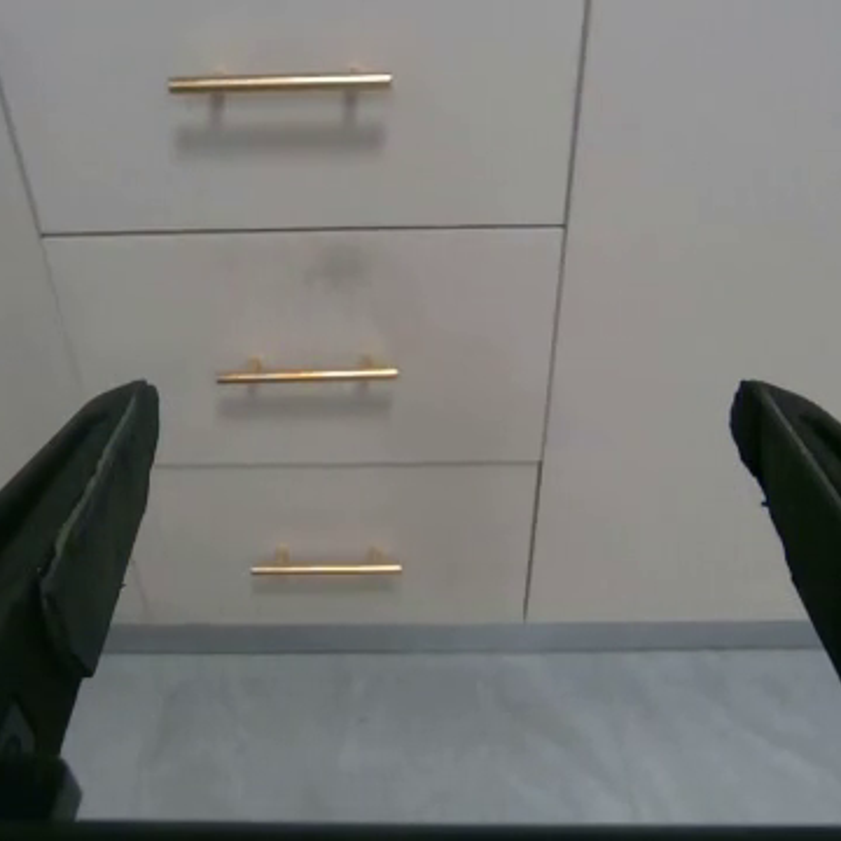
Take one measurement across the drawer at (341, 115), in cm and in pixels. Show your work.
Real size ≈ 38.7 cm
Edge pixels: (12, 115), (571, 115)
Size in the image = 571 - 12 = 559 px
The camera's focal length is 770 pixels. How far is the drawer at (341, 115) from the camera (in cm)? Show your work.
Distance = focal length × real size / size in the image = 770 × 38.7 / 559 = 53.3 cm
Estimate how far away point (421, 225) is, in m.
0.574
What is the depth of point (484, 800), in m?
0.746
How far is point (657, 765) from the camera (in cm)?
76.8
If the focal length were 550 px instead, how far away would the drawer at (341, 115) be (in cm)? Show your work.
Distance = focal length × real size / size in the image = 550 × 38.7 / 559 = 38.1 cm
